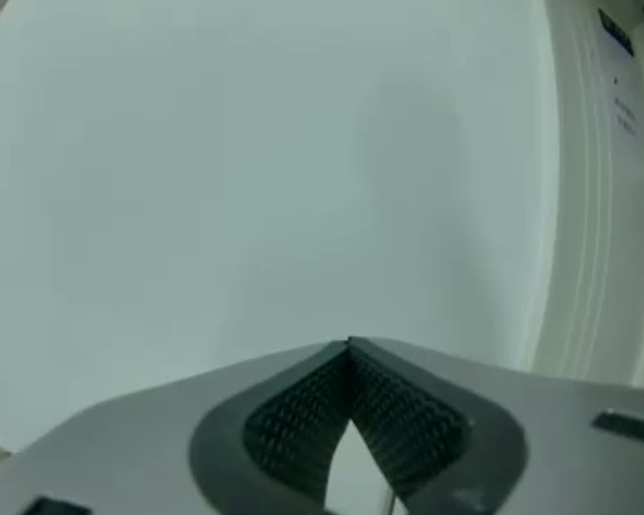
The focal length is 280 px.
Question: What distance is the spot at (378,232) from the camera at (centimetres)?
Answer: 49.2

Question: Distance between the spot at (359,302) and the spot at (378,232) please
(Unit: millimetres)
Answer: 131

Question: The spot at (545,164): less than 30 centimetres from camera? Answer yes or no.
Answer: No

